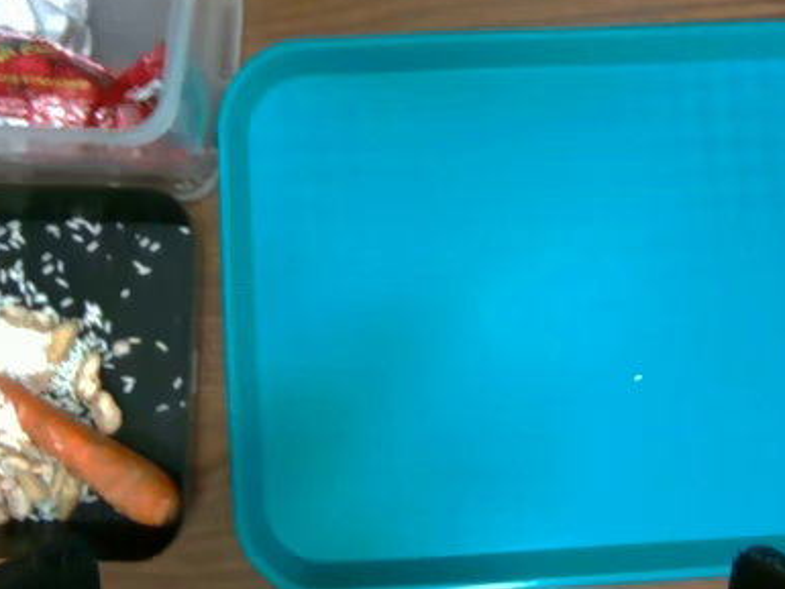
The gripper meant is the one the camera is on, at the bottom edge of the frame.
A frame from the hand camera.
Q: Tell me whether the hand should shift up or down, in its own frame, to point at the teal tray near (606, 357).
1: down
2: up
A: 1
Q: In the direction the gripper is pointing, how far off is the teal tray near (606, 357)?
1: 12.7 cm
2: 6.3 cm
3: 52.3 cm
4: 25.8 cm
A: 4
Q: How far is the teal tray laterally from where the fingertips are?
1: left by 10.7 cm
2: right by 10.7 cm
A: 2
